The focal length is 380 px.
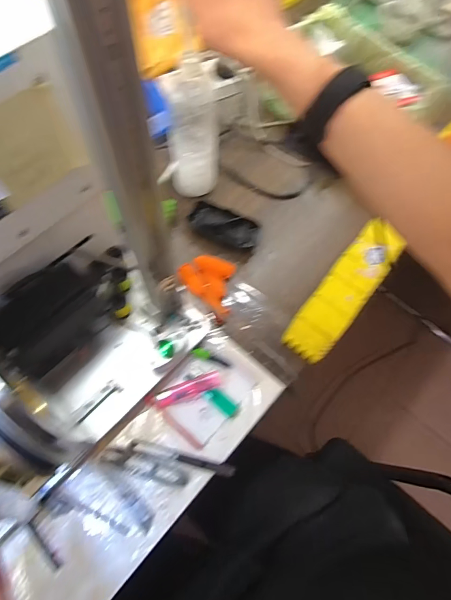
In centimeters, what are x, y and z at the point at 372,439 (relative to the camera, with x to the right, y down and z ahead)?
(43.1, 40.9, 111.9)

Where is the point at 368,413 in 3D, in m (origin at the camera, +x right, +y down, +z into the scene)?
(0.421, 0.333, 1.124)

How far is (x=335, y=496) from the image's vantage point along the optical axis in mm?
546

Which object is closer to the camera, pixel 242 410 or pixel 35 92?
pixel 35 92

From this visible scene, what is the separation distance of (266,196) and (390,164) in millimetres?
350

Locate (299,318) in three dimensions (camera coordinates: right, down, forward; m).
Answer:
(0.103, 0.025, 0.536)

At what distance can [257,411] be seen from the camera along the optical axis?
0.485 metres

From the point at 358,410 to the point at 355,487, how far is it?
2.055 ft

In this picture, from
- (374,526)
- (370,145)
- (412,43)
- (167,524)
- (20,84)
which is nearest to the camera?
(20,84)

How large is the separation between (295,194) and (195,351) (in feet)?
1.030

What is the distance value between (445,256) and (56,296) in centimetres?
38.1

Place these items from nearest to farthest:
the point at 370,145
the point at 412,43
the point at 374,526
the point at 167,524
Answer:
the point at 370,145 → the point at 167,524 → the point at 374,526 → the point at 412,43

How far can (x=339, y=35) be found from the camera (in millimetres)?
667

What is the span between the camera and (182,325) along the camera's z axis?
516 millimetres

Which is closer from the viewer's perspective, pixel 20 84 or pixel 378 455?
pixel 20 84

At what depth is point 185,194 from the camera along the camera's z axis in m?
0.617

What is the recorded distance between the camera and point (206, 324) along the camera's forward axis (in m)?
0.517

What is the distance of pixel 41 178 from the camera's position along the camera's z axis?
314 mm

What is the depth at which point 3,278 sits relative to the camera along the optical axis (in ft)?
1.334

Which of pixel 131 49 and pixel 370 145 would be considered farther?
pixel 370 145

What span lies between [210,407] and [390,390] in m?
0.793

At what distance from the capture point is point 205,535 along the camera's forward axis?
571mm

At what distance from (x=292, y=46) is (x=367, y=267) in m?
0.329
